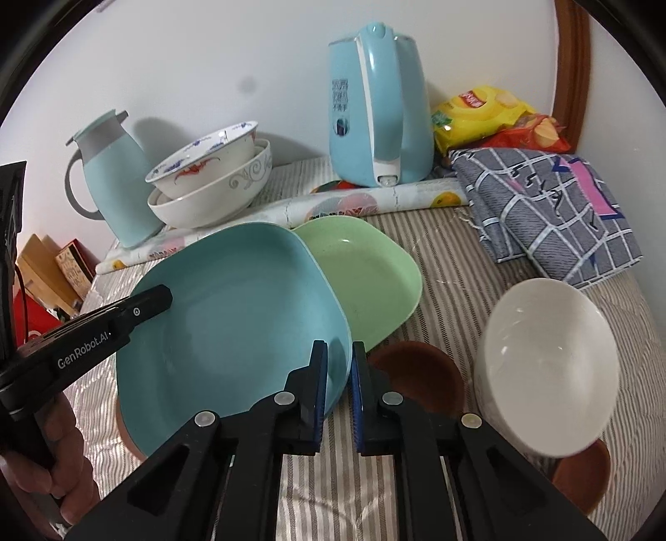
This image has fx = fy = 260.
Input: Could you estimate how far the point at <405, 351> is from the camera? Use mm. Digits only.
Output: 163
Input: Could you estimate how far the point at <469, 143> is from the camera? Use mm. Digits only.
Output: 301
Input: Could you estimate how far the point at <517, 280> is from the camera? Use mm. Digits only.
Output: 212
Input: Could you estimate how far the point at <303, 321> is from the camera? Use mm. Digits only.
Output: 149
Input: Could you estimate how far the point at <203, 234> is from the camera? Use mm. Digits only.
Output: 295
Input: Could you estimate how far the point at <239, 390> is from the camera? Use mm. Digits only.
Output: 137
